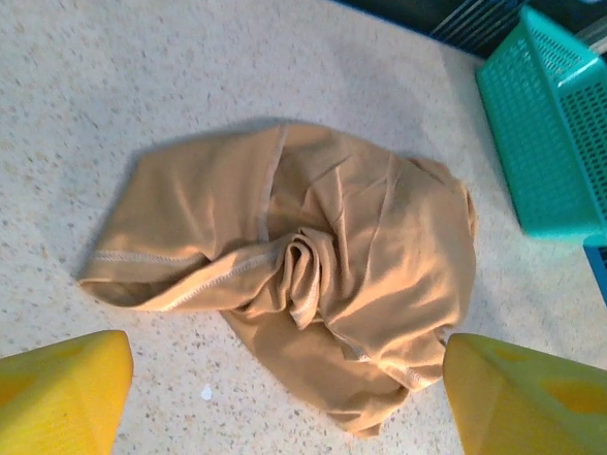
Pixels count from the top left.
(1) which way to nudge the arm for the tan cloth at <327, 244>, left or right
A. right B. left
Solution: A
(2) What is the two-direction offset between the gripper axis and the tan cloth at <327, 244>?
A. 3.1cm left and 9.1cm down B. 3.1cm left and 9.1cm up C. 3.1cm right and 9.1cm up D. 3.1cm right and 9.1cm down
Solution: D
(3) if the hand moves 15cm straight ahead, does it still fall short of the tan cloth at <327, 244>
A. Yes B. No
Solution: A
